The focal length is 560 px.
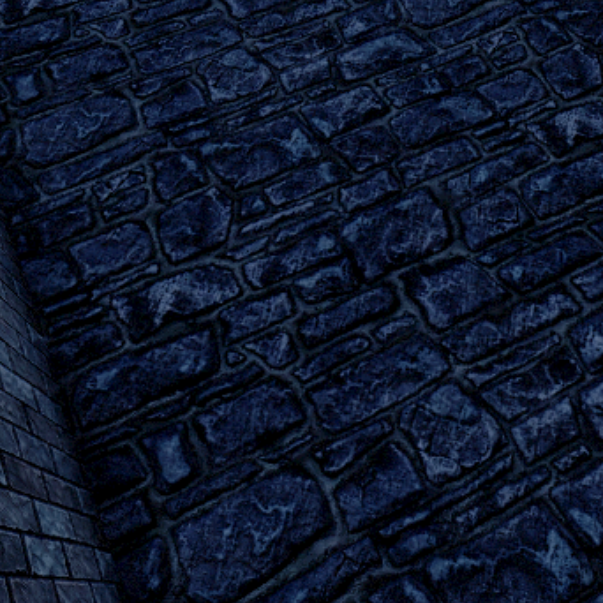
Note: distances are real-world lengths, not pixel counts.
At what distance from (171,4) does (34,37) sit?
1.24 meters

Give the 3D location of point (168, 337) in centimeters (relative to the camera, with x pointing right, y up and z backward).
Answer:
(-88, -26, -386)

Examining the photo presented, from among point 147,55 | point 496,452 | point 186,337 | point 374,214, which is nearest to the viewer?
point 496,452

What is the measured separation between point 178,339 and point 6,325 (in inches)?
39.3

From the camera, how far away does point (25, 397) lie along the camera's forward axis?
10.1 feet

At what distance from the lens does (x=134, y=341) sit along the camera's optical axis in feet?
12.7

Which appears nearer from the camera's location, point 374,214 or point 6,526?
point 6,526

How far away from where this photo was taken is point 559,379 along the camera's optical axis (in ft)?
11.6

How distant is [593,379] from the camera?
139 inches

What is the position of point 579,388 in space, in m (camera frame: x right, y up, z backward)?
(1.82, -0.58, -3.51)

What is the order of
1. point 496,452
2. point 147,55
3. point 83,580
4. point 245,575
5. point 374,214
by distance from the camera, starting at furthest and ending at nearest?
1. point 147,55
2. point 374,214
3. point 496,452
4. point 245,575
5. point 83,580

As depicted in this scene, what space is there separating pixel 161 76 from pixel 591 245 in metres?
3.77

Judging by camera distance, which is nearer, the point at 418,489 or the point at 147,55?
the point at 418,489

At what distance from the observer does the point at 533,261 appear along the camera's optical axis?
3986 millimetres

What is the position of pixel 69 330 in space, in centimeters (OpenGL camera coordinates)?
(-154, -21, -393)

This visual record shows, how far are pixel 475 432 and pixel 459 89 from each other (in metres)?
2.99

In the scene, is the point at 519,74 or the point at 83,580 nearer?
the point at 83,580

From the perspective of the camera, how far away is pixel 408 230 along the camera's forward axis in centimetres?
418

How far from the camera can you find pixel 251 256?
414 cm

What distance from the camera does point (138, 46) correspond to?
5259 millimetres

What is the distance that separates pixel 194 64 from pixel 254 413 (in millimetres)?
3205

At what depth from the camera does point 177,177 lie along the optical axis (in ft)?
14.9

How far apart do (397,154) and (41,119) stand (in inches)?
114
